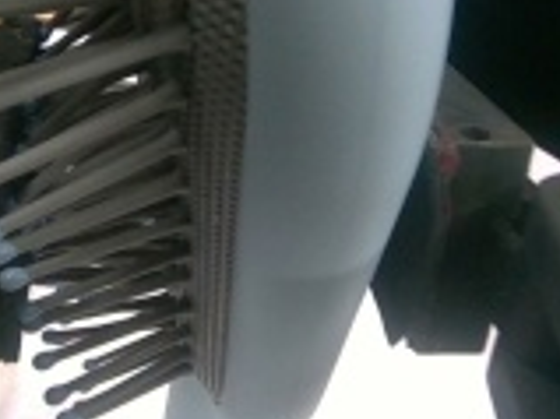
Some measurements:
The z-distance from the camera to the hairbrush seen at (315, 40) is 0.06 m.
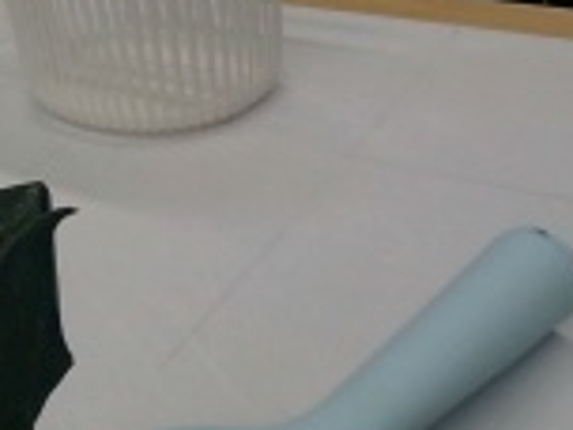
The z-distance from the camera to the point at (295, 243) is 0.29 m.
